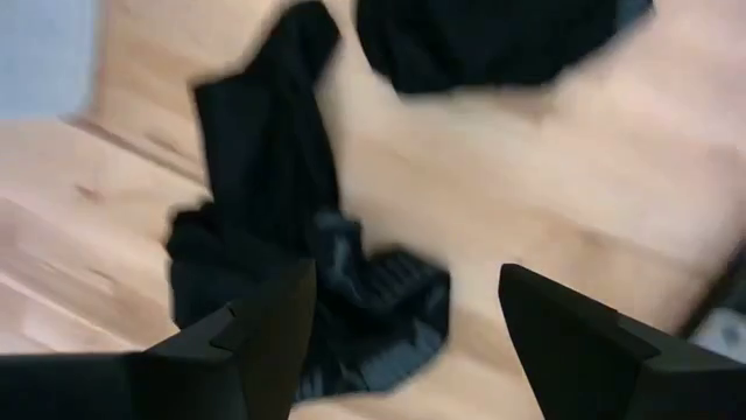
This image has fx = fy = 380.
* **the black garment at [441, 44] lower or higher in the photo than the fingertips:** higher
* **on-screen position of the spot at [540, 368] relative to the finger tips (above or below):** below
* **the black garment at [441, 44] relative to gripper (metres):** right by 0.028, then up by 0.071, then forward by 0.147
